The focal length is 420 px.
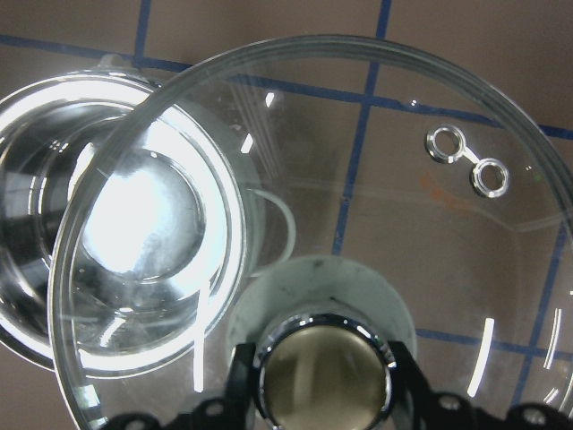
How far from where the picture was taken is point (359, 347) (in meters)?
0.126

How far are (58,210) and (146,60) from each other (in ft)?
0.572

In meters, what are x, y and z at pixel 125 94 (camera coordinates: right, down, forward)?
(-0.121, -0.090, 0.311)

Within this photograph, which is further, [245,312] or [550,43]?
[550,43]

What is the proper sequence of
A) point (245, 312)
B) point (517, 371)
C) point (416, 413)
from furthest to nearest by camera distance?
point (517, 371) > point (245, 312) > point (416, 413)

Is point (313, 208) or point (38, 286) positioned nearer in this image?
point (38, 286)

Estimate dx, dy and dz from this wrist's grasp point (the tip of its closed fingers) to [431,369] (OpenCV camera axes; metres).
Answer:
(0.147, 0.113, 0.299)

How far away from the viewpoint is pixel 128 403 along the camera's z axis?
333 mm

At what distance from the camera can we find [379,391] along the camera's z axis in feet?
0.407

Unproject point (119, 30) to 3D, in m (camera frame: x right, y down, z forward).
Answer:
(-0.173, -0.190, 0.426)

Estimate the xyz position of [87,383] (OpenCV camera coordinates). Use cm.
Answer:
(-9.3, 7.8, 19.2)

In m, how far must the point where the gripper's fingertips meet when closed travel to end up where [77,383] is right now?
0.113

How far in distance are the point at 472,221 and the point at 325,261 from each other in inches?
13.51

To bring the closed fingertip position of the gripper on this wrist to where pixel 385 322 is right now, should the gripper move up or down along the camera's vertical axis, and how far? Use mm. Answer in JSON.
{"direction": "up", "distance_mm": 19}

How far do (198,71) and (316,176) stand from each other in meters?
0.267

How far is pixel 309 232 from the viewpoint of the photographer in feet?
1.423

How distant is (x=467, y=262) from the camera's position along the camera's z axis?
448 mm

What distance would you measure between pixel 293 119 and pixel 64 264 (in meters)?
0.290

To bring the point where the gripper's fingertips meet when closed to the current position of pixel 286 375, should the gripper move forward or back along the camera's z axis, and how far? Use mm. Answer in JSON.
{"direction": "back", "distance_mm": 34}

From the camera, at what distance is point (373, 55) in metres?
0.177

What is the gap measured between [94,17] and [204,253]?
27.4 centimetres

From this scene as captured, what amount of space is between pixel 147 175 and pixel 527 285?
40.9 cm

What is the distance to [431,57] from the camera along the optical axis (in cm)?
17.4

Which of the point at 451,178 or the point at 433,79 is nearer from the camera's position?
the point at 433,79

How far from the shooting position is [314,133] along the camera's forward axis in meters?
0.433

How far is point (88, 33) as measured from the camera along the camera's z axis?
427mm

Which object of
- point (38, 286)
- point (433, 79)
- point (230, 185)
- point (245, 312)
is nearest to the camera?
point (245, 312)
